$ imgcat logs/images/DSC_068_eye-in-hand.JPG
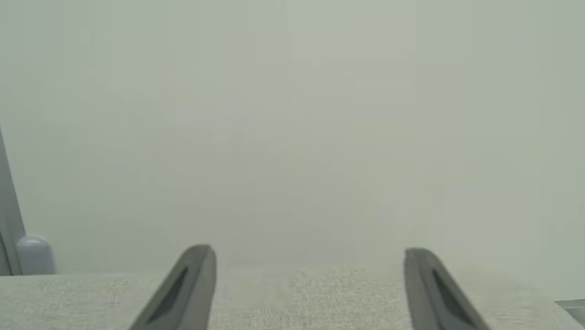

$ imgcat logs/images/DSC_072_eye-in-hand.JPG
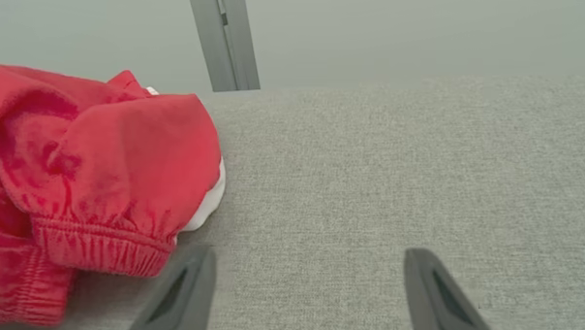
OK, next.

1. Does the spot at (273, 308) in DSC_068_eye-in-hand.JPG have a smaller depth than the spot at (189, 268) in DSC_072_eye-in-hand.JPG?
nope
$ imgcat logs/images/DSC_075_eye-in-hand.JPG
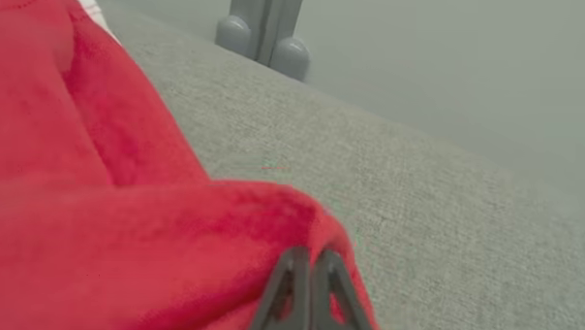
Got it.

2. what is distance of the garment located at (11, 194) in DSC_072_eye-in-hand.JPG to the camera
18.5 centimetres
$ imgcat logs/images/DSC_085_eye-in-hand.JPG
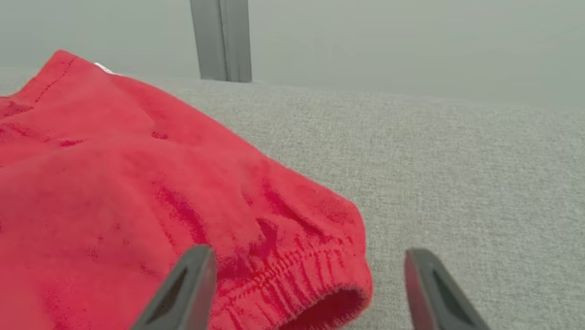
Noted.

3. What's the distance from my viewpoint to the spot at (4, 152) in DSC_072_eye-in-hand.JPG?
18.9 centimetres
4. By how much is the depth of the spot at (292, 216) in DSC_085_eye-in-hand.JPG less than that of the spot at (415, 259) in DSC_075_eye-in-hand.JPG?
2.6 centimetres
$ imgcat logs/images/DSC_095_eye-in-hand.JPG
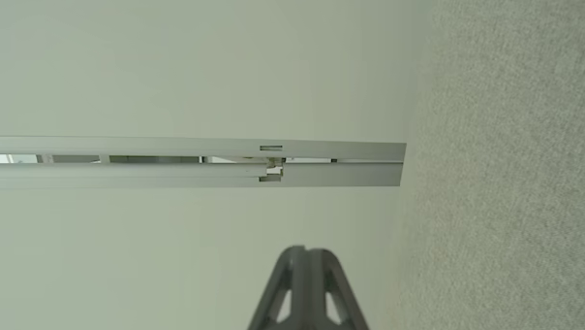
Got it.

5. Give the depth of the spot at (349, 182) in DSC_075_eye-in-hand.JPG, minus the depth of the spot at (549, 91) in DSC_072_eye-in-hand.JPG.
-15.2 centimetres
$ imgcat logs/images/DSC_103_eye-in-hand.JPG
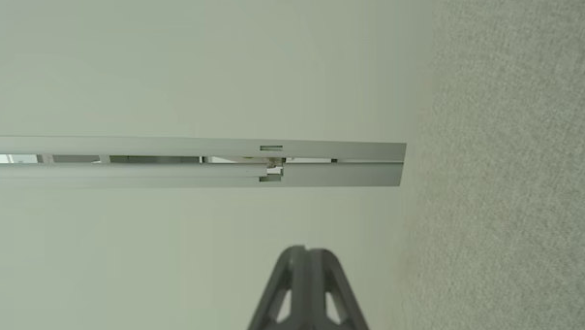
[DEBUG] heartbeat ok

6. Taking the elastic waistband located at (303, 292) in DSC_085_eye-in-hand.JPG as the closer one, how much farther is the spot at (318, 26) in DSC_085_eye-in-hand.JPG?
49.3 centimetres
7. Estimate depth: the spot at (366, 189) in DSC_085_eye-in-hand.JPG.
24.7 centimetres
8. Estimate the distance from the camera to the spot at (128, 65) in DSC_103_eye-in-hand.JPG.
45.8 centimetres
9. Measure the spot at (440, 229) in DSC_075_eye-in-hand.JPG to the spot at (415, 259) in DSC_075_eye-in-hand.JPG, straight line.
2.8 centimetres
